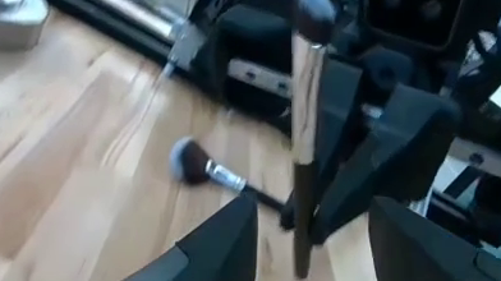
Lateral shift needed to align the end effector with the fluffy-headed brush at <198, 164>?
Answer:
0.098 m left
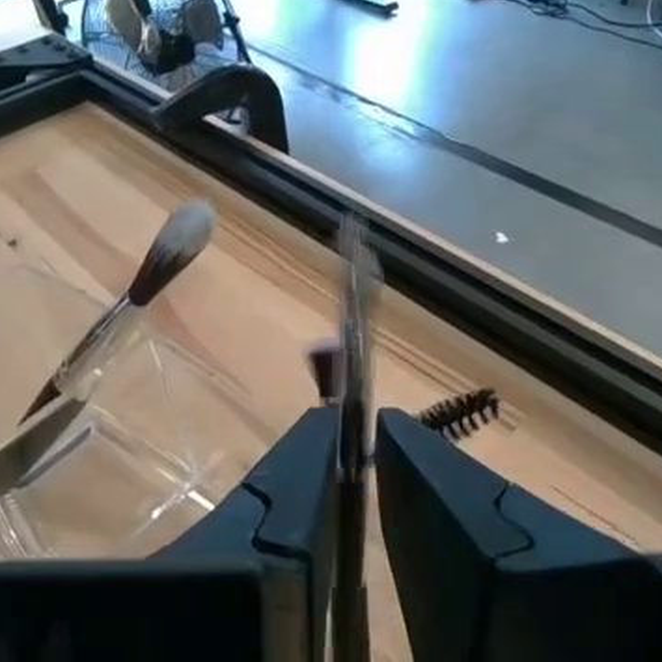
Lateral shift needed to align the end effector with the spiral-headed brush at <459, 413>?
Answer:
0.049 m right
